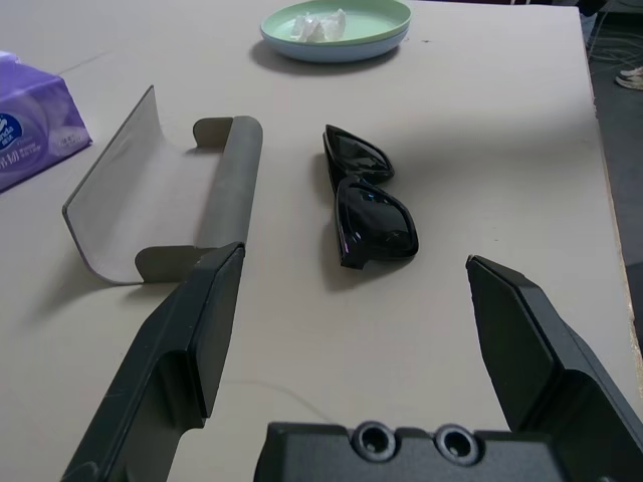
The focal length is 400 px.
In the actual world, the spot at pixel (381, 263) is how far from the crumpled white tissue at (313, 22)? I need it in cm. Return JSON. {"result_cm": 35.0}
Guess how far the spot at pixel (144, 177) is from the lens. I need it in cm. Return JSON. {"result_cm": 29.4}
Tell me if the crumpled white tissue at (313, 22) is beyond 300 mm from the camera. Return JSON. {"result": true}
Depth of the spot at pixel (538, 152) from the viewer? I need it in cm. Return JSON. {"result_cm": 32.5}
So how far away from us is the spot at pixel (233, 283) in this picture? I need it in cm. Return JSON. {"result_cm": 11.6}
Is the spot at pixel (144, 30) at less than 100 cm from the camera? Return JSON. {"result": true}
